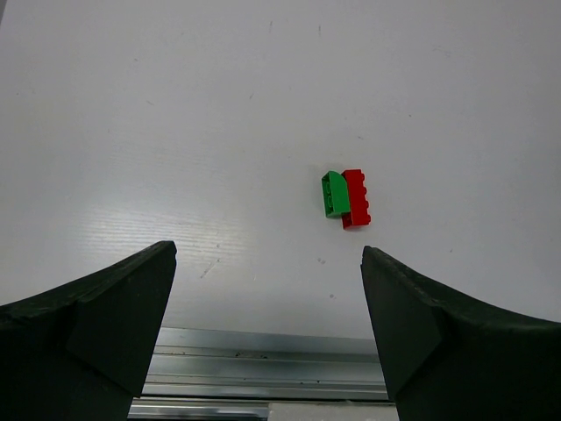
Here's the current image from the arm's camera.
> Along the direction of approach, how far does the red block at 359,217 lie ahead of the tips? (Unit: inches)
6.0 in.
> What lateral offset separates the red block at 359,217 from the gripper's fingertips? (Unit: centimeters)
9.1 cm right.
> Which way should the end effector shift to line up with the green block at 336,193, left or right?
Right.
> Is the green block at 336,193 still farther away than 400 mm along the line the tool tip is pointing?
No.
